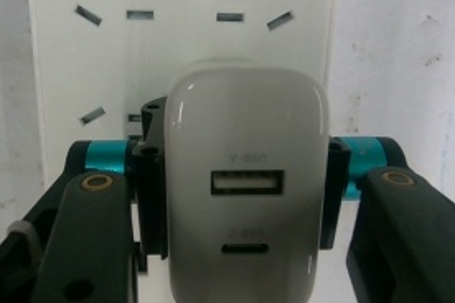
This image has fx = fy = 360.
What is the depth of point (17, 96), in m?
0.131
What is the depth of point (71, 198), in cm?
7.2
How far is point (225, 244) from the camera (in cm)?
8.4
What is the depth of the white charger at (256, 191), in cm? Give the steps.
Actual size ≈ 3.6 cm
Opposite edges: (167, 191), (323, 191)
Size in pixels = 323 - 167 = 156 px
Depth = focal length · actual size / size in pixels = 360 · 3.6 / 156 = 8.3 cm
